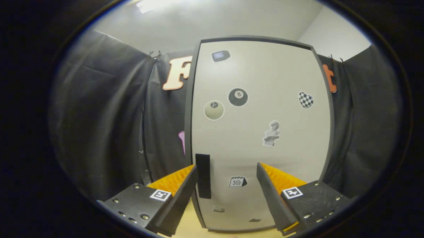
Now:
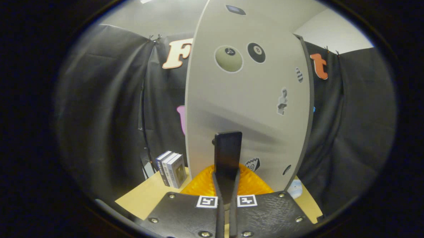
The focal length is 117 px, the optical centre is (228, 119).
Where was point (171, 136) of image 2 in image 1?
[173, 161]
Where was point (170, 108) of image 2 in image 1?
[171, 133]
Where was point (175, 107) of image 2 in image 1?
[177, 133]
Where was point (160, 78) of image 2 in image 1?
[161, 100]
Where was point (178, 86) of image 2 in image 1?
[178, 110]
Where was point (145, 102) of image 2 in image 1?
[146, 125]
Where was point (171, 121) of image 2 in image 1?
[173, 147]
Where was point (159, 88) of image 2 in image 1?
[159, 112]
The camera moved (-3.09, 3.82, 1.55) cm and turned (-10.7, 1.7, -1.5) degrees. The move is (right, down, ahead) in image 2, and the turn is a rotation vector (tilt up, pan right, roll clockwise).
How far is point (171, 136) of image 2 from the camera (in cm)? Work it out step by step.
In image 1: (173, 161)
Lens distortion: too large to triangulate
Depth by eye ≈ 67.1 cm
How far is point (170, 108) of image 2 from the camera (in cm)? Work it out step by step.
In image 1: (171, 133)
Lens distortion: too large to triangulate
Depth by eye ≈ 65.3 cm
